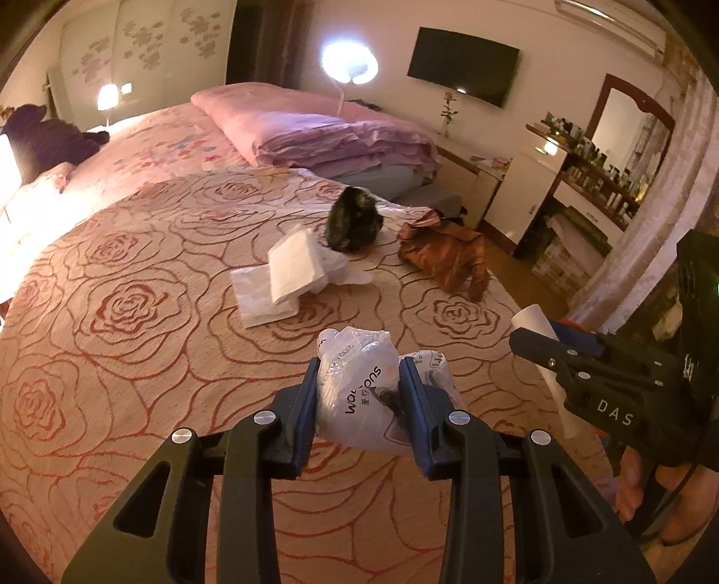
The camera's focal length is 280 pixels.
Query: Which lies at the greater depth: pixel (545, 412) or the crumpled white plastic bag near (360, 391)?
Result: pixel (545, 412)
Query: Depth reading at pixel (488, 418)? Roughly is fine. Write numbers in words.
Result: nineteen centimetres
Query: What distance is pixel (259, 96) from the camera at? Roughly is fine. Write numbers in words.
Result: one hundred four centimetres
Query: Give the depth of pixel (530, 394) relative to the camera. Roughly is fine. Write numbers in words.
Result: twenty-one centimetres
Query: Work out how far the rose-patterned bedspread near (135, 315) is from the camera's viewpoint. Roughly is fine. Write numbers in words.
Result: seventeen centimetres
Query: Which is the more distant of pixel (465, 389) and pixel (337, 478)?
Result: pixel (465, 389)
